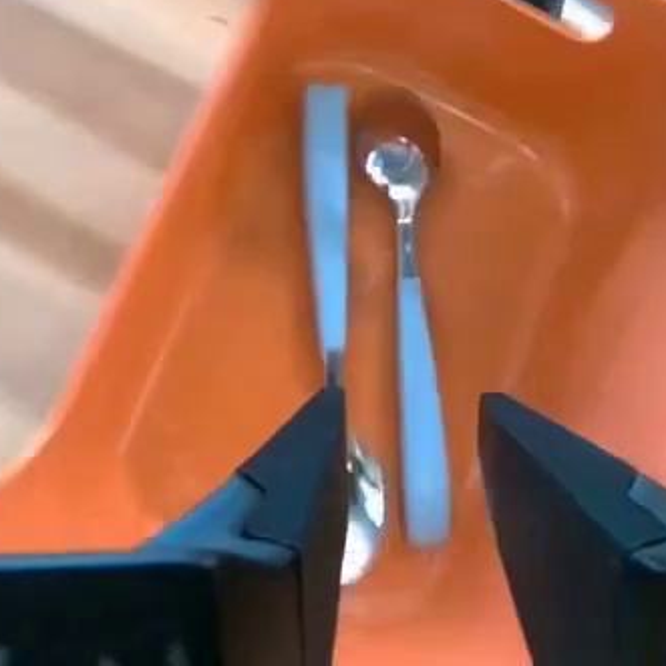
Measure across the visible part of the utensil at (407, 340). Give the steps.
True size ≈ 13.9 cm
Endpoints: (394, 137), (422, 547)
Apparent size = sqrt((422 - 394)^2 + (547 - 137)^2) = 411 px
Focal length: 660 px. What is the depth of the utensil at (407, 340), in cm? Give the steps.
Depth = focal length * true size / apparent size = 660 * 13.9 / 411 = 22.3 cm
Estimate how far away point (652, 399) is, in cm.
17.0
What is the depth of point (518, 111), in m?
0.231
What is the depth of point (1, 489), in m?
0.136
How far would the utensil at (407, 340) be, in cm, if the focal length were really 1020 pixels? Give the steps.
Depth = focal length * true size / apparent size = 1020 * 13.9 / 411 = 34.5 cm
